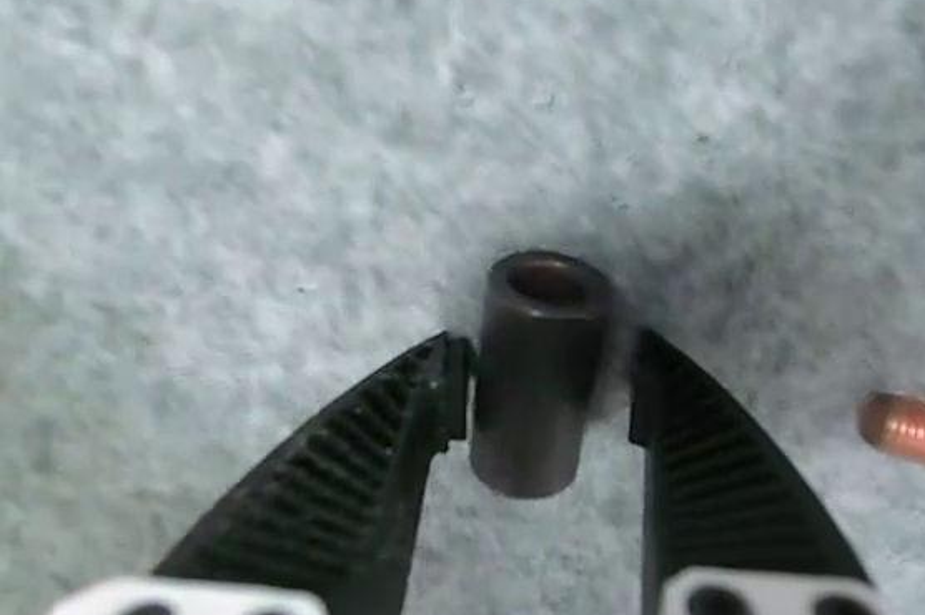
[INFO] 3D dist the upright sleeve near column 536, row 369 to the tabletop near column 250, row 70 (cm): 6
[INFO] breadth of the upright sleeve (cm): 2
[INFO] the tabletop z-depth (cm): 11
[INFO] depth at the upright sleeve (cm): 12
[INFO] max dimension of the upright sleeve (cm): 4
